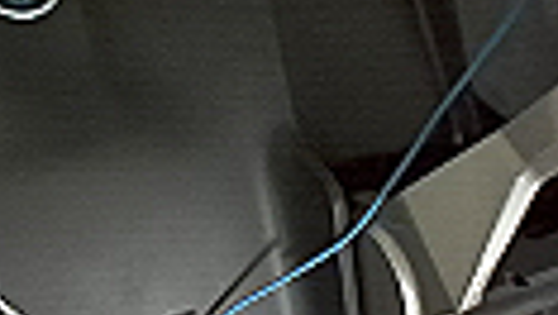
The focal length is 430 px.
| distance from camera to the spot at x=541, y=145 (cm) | 21 |
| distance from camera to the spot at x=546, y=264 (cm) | 23 |
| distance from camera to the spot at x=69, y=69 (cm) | 28 |
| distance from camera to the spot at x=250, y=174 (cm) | 31 |
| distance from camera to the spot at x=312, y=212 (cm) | 31 |
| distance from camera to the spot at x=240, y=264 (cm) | 31 |
